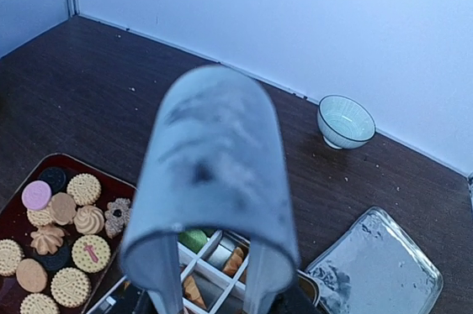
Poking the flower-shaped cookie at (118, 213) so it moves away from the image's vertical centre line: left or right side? Right.
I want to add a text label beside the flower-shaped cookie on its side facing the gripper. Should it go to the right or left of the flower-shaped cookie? Right.
